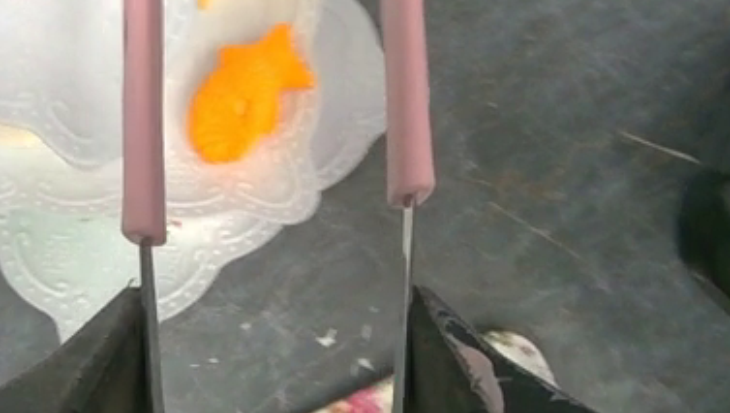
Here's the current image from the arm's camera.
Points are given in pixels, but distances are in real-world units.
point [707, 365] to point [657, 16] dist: 20.6 cm
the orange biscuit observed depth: 33.7 cm
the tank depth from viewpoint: not found
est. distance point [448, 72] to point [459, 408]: 41.6 cm
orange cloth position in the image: not visible
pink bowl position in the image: no pink bowl in view
